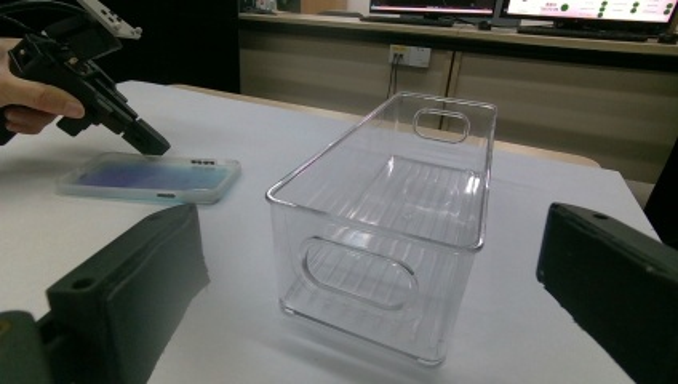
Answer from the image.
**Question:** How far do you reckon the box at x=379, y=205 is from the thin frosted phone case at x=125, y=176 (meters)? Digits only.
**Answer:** 0.234

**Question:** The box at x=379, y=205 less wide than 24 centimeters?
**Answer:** Yes

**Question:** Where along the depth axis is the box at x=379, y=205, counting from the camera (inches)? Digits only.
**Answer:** 11.8

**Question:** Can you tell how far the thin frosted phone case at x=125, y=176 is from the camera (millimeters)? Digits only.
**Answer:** 319

